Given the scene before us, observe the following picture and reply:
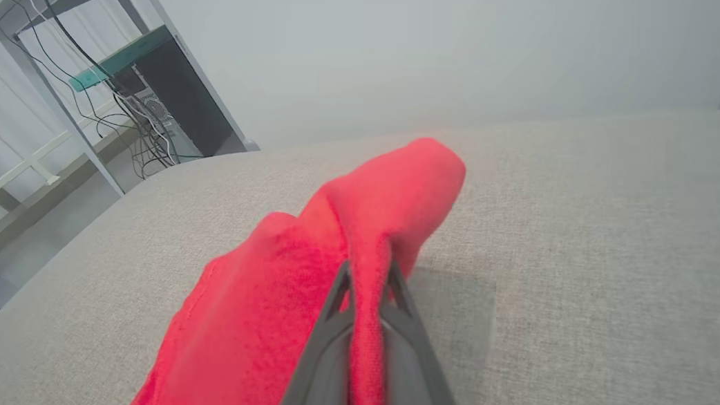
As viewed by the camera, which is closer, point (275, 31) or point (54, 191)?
point (275, 31)

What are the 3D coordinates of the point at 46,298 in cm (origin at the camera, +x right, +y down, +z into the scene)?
(-38.6, 11.8, 40.0)

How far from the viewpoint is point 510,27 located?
49.8 cm

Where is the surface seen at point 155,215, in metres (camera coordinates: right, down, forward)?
(-0.276, 0.019, 0.458)

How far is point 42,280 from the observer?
44.1 cm

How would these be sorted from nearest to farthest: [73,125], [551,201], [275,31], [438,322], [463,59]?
[438,322] < [551,201] < [463,59] < [275,31] < [73,125]

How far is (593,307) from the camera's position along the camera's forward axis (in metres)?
0.161

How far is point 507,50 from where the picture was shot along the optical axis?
517 mm

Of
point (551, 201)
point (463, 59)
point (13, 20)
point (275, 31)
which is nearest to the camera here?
point (551, 201)

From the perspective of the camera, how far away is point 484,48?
0.528 meters

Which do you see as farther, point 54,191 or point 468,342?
point 54,191

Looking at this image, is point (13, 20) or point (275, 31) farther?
point (13, 20)

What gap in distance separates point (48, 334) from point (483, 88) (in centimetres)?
66.1

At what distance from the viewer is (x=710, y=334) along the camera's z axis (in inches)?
5.28

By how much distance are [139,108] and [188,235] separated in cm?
121.1

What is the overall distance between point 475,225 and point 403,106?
1.489 ft

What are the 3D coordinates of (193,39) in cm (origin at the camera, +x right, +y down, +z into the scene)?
(-34.3, -33.3, 73.1)

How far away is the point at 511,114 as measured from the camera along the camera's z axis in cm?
57.2

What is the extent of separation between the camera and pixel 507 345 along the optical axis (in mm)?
162

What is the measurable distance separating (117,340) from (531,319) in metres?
0.340

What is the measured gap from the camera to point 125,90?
129.3 cm

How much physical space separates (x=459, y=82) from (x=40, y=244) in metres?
1.822

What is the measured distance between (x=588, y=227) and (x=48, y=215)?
228.4 centimetres
